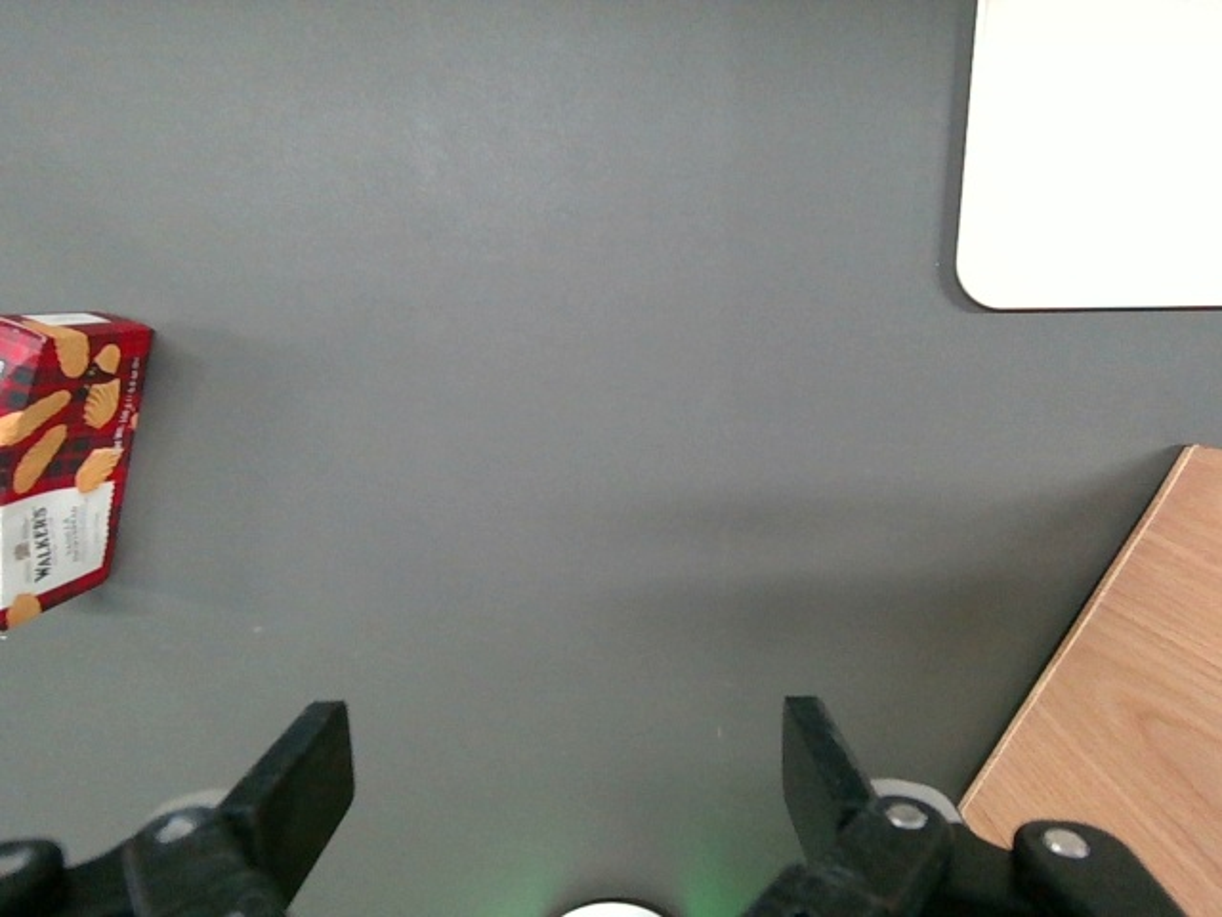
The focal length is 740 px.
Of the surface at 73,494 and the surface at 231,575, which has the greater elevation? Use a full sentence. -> The one that's higher is the surface at 73,494.
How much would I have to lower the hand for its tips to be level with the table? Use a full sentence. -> The fingertips are 40.6 cm off the table.
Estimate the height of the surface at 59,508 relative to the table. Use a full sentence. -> The surface at 59,508 is 5.3 cm above the table.
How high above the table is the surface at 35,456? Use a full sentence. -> The surface at 35,456 is 8.0 cm above the table.
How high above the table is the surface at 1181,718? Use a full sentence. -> Relative to the table, the height of the surface at 1181,718 is 14.6 cm.
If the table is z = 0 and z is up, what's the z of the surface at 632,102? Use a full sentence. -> Relative to the table, the height of the surface at 632,102 is 0.0 cm.
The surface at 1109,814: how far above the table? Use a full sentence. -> Measured up from the table, the surface at 1109,814 is at 14.6 cm.
